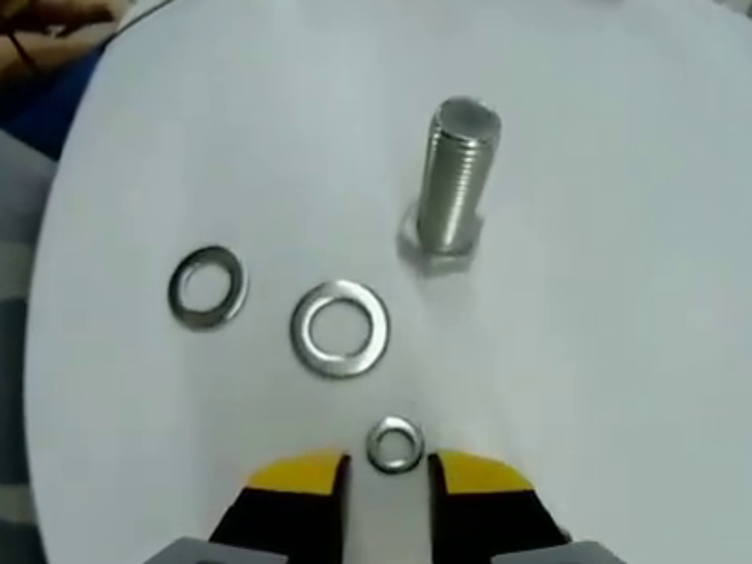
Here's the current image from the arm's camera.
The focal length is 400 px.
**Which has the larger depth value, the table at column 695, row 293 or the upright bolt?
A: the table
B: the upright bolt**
A

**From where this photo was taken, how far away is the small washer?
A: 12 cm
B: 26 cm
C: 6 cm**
A

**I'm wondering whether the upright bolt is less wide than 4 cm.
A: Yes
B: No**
A

